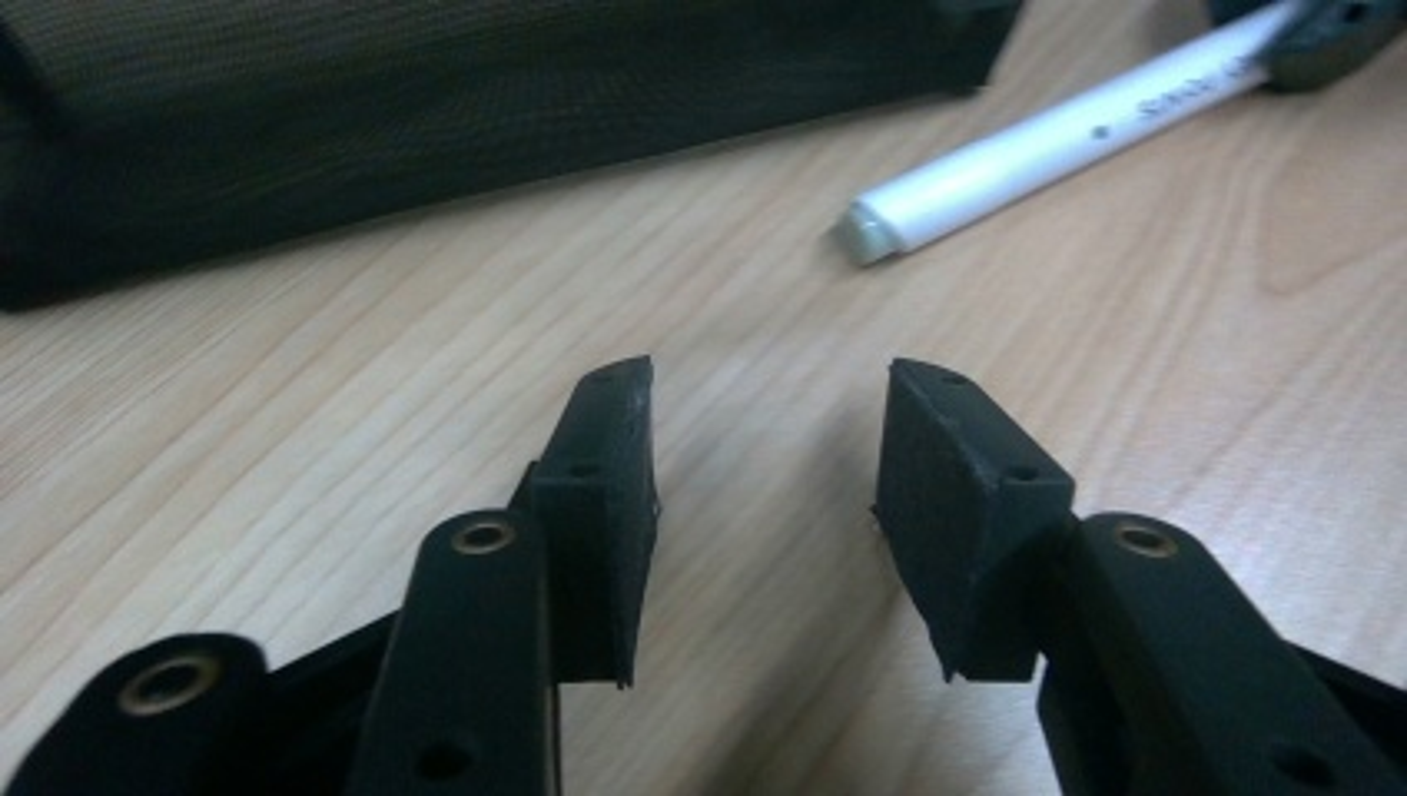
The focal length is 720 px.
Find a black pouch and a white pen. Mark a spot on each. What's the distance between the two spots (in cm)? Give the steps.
Black pouch: at (403, 127), depth ≈ 12.9 cm
White pen: at (973, 180), depth ≈ 12.4 cm
Offset across the image ≈ 10.1 cm
Depth offset = 12.9 - 12.4 = 0.5 cm
Total distance = sqrt(offset across the image^2 + depth offset^2) = sqrt(10.1^2 + 0.5^2) = 10.1 cm
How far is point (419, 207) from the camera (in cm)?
13.6
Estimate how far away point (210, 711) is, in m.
0.052
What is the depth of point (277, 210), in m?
0.130
